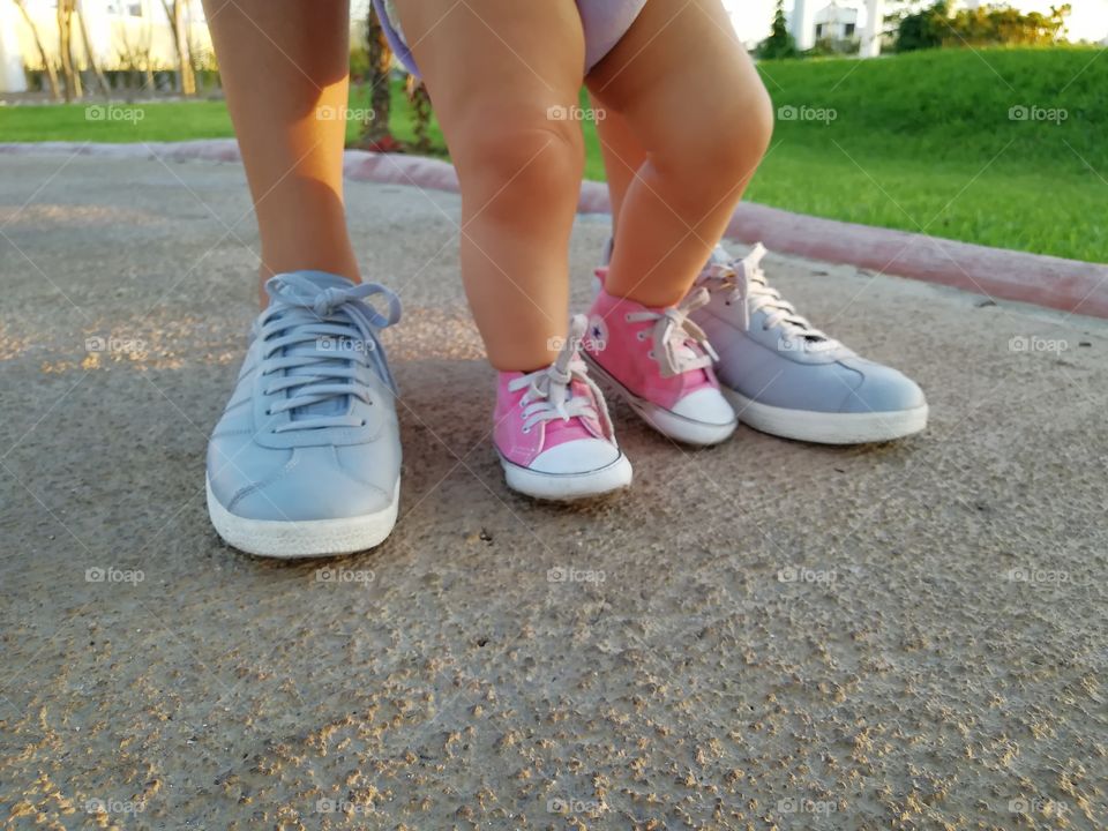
(1) From where this photo was taken, how far away is the pink sneaker at <558, 431>? Report lengths in cm. No need to be exact. Reply in plain English.
Solution: The z-distance from the camera to the pink sneaker at <558, 431> is 69cm.
(2) Width across the pink sneaker at <558, 431>, please. Report lengths in cm. No need to be exact. Reply in plain English.
Solution: The pink sneaker at <558, 431> has a width of 7cm.
(3) how long the shoe toe cap at <298, 487> is? Report lengths in cm. No need to be exact. Reply in plain English.
Solution: In real life, the shoe toe cap at <298, 487> is about 9cm long.
(4) Does a 8cm opening suffice to grasp the light blue sneaker at <309, 426> across its width?
Solution: no
